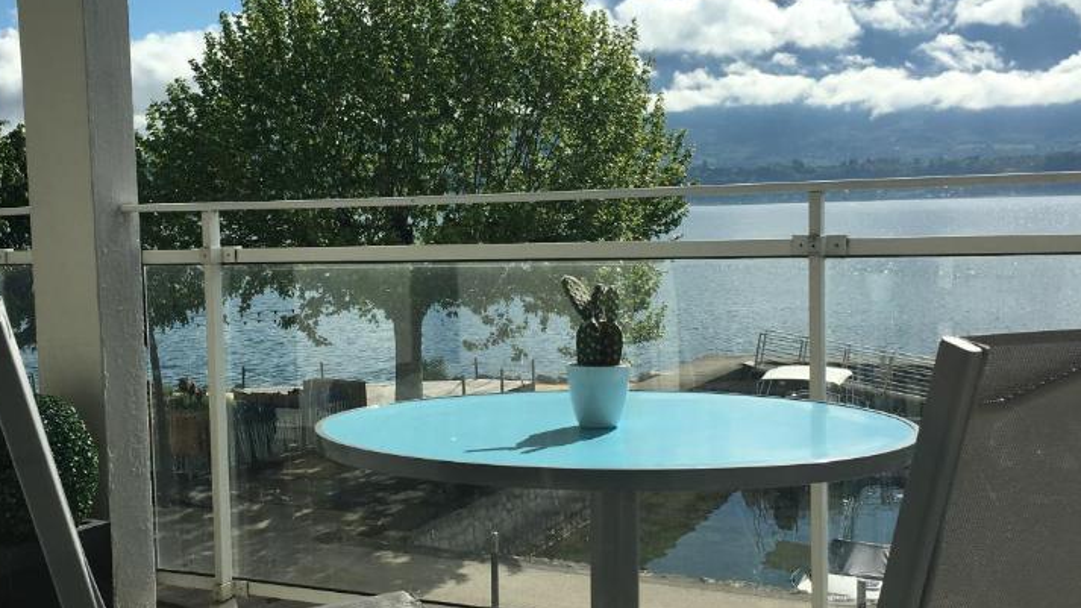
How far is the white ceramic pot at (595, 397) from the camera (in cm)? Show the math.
Opposite edges: (598, 366), (598, 431)
Actual span ≈ 9.2 cm
Apparent span = 431 - 366 = 65 px
Focal length ≈ 1260 px
Distance from the camera = focal length * actual span / apparent span = 1260 * 9.2 / 65 = 178.3 cm
